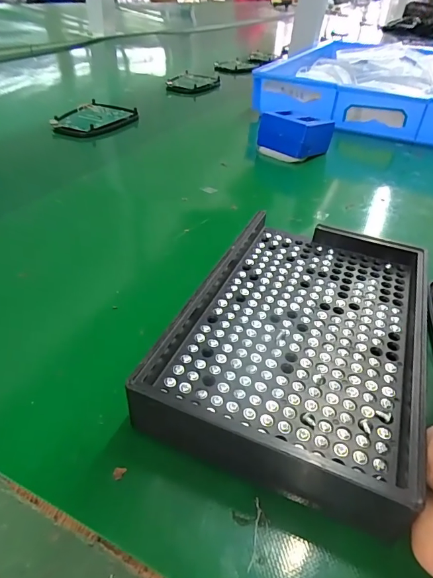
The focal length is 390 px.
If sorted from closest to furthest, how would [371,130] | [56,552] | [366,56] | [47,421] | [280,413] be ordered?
[56,552] < [280,413] < [371,130] < [366,56] < [47,421]

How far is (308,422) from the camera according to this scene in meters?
0.127

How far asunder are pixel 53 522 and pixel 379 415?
106mm

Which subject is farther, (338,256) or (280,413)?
(338,256)

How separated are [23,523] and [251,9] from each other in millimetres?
2332

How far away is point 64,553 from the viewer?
0.107 m

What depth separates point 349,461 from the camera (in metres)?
0.118

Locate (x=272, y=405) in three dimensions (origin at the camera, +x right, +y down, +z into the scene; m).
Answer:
(0.019, 0.040, 0.132)

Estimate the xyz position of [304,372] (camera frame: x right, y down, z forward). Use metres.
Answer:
(0.032, 0.031, 0.143)

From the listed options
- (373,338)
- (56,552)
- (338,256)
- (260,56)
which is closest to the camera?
(56,552)

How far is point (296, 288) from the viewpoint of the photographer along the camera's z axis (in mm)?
183

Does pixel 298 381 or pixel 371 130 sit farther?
pixel 371 130

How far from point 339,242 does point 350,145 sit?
0.924 feet

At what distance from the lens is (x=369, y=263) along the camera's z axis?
20.2cm

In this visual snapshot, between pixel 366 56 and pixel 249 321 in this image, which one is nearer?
pixel 249 321

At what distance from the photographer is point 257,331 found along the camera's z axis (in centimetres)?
16.0

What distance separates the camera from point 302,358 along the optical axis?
0.149 meters

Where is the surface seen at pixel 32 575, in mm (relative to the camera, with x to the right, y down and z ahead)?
(-49, 76, 103)

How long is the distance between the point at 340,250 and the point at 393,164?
27.2 centimetres

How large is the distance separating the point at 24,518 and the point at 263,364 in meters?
0.090

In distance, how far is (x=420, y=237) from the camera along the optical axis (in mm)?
427

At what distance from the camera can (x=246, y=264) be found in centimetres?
19.6

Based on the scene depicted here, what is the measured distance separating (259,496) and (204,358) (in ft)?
0.162
